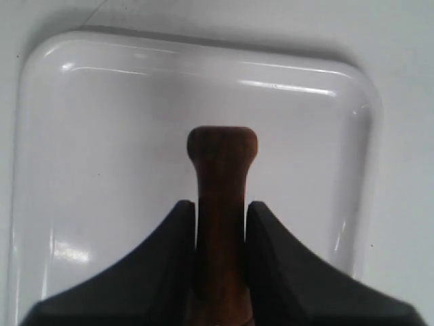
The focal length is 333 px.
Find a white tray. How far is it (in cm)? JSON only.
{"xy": [55, 75], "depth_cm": 18.9}
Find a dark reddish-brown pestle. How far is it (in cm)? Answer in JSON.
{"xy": [220, 197], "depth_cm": 10.4}
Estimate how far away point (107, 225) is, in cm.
20.1
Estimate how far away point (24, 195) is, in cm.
19.6
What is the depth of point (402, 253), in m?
0.209
